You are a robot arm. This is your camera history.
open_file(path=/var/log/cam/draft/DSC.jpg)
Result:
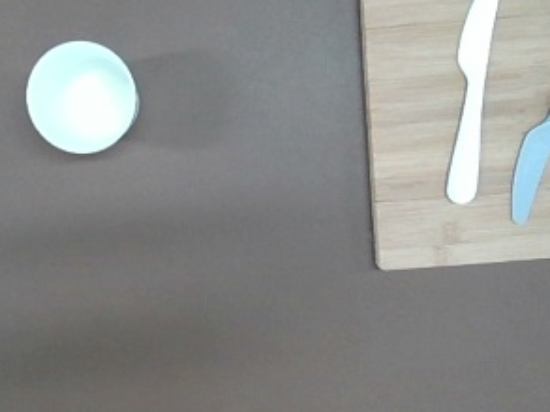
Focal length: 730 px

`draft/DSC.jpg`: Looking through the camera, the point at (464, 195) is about 0.574 metres away.
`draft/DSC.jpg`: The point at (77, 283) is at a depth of 0.590 metres.
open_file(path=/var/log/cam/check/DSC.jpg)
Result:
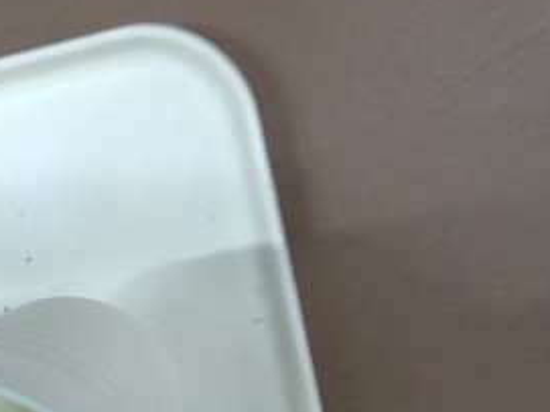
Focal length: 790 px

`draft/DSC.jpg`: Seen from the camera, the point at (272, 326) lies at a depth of 0.598 metres.
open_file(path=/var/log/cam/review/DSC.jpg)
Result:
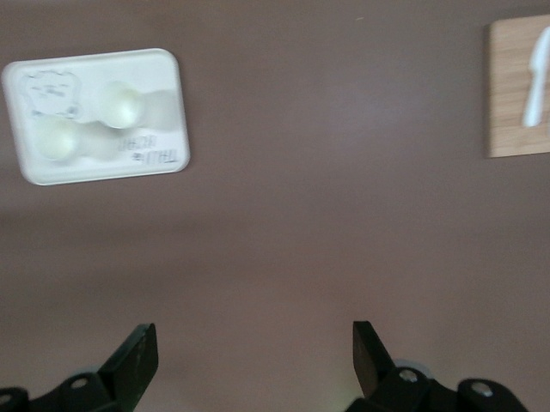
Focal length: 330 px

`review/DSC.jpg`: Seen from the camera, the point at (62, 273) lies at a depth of 0.656 metres.
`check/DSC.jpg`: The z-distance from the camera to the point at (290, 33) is 0.235 metres.
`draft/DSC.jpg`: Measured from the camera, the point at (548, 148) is 0.573 metres away.
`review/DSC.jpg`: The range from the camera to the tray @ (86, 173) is 0.625 metres.
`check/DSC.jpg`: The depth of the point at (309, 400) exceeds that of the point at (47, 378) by 0.108 metres.
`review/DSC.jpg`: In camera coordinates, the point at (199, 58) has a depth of 0.599 metres.
